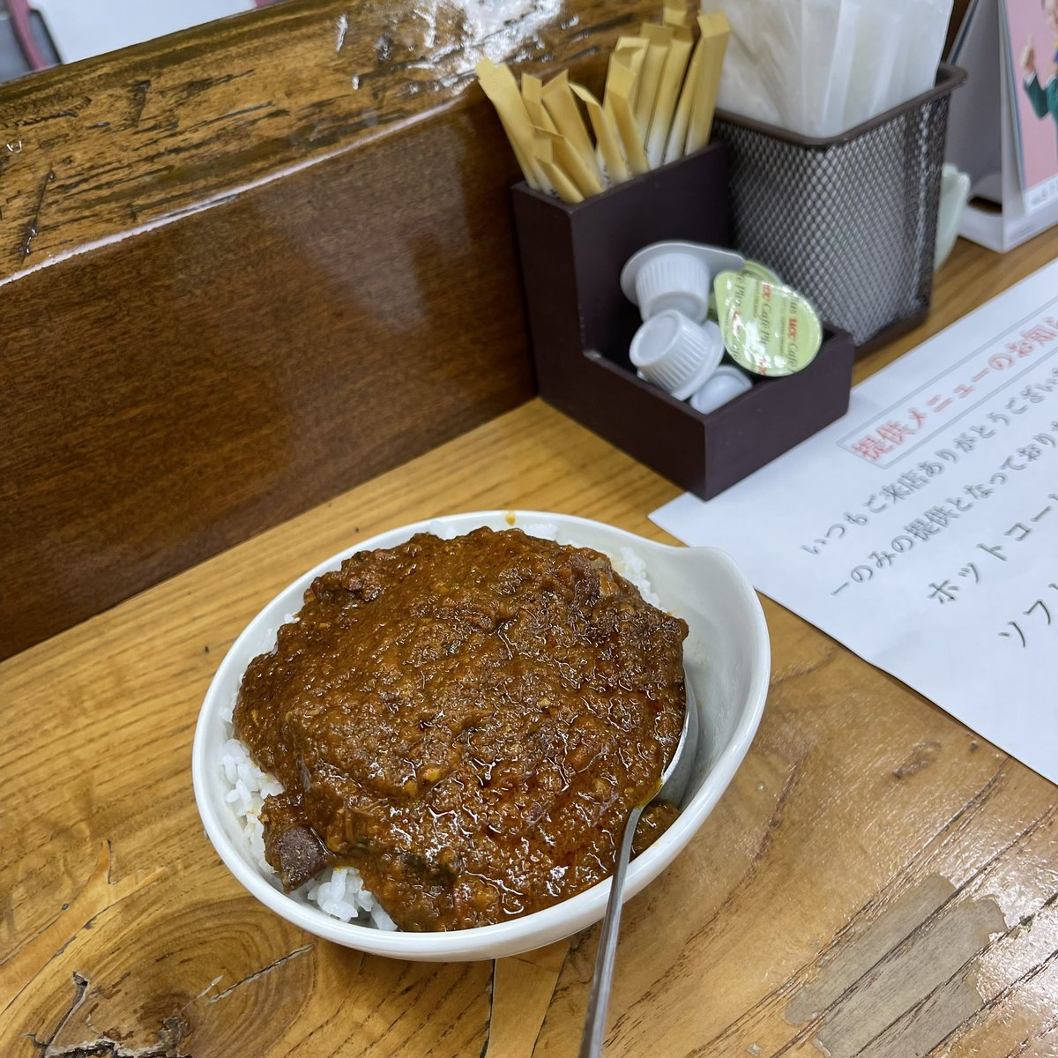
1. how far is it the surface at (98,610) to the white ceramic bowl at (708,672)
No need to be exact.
25 centimeters
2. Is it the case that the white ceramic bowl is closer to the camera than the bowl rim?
nope
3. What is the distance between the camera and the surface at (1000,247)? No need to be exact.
73 centimeters
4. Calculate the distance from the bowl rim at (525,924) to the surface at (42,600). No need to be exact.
26 centimeters
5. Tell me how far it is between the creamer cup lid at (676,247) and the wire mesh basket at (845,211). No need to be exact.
7 centimeters
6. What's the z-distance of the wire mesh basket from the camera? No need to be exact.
62 centimeters
